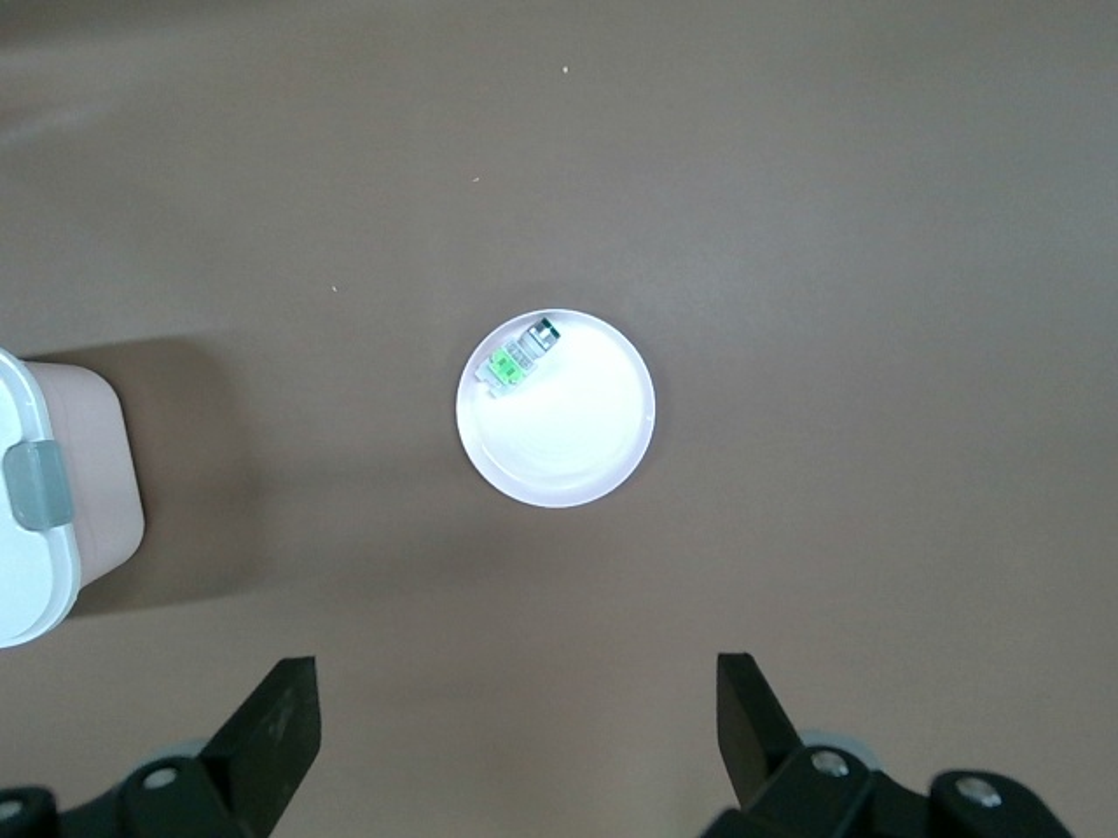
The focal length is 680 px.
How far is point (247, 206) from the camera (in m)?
0.63
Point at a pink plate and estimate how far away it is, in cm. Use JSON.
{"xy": [586, 454], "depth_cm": 64.3}
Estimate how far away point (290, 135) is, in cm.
62.2
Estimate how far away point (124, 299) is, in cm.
63.7
